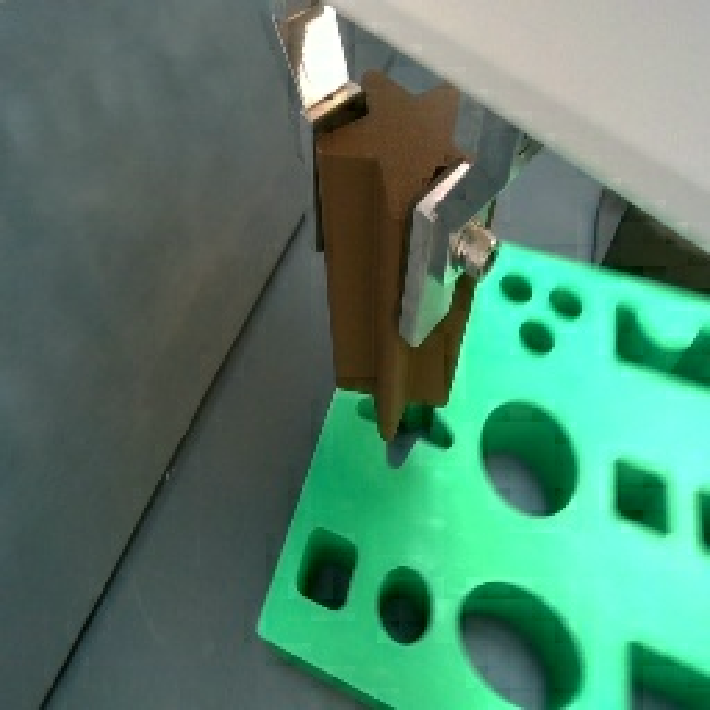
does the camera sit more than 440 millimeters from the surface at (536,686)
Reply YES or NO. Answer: NO.
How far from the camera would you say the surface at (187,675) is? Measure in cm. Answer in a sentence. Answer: The surface at (187,675) has a depth from the camera of 24.0 centimeters.
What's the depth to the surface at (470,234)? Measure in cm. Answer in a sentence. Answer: The surface at (470,234) lies at roughly 10.6 centimeters from the camera.
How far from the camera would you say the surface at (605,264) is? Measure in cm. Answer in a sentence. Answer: The surface at (605,264) is at a depth of 32.5 centimeters.
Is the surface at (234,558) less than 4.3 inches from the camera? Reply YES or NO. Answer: NO.
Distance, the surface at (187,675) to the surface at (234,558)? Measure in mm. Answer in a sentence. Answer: The distance of the surface at (187,675) from the surface at (234,558) is about 52 millimeters.
